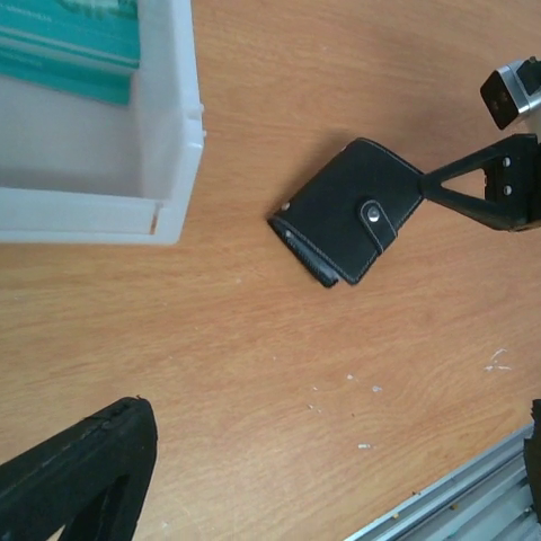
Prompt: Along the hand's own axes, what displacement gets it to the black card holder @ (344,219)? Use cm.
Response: Right: 0.1 centimeters / down: 3.9 centimeters / forward: 24.0 centimeters.

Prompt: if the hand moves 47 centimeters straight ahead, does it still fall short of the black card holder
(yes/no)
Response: No.

